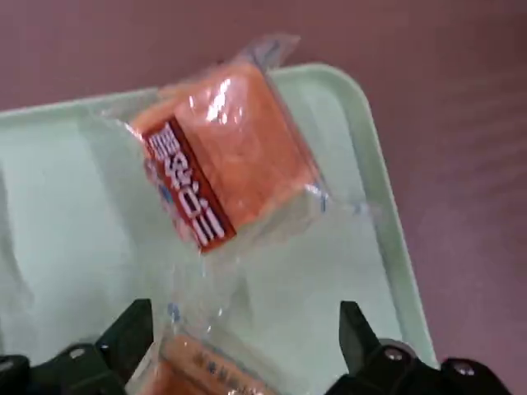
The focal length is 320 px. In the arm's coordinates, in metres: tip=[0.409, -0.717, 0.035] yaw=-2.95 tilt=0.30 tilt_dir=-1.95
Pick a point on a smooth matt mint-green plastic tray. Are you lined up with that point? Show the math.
Smooth matt mint-green plastic tray: at (97, 247)
Spot straight below the gripper: (242, 294)
Error right in the image ≈ -0.082 m
Error up in the image ≈ 0.028 m
Image right, in the arm's axes = (cos(yaw), sin(yaw)) = (cos(-2.95), sin(-2.95)) = (-0.982, -0.190)
Image up, in the arm's axes = (-sin(yaw), cos(yaw)) = (0.190, -0.982)
Move = error right · image right + error up · image up = -0.082 · (-0.982, -0.190) + 0.028 · (0.190, -0.982) = (0.086, -0.012) m
Goal = tip + move = (0.409, -0.717) + (0.086, -0.012) = (0.495, -0.729) m
Length of the move = √(0.086² + (-0.012)²) = 0.087 m
Lined up (within 0.02 m)? 0.087 ≥ 0.02, so no
